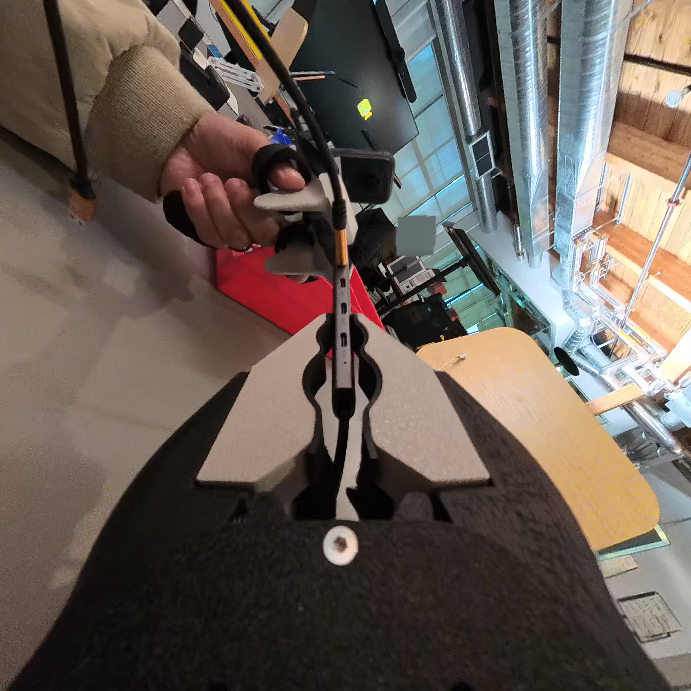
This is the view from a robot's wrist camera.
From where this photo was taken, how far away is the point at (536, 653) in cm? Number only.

3.9

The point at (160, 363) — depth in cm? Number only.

22.2

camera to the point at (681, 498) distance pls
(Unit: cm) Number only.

444.5

